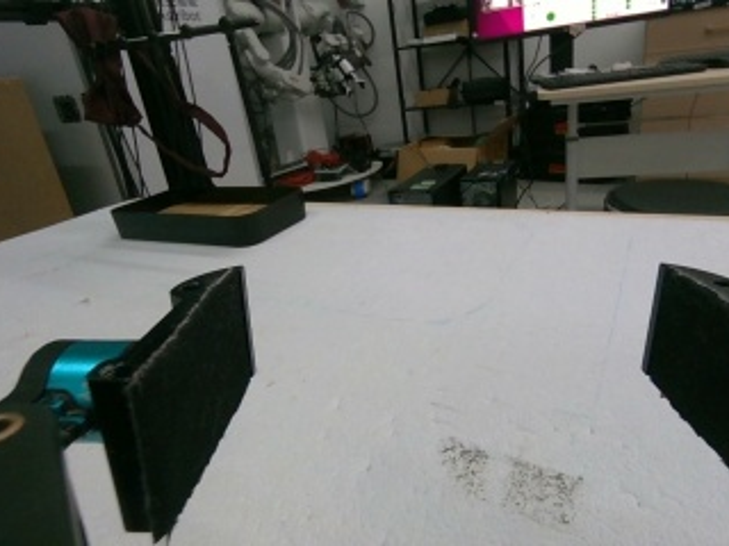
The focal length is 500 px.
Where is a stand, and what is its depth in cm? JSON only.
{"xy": [208, 217], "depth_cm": 45.0}
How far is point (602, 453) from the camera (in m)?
0.179
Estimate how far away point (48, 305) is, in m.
0.376
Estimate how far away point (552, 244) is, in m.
0.364
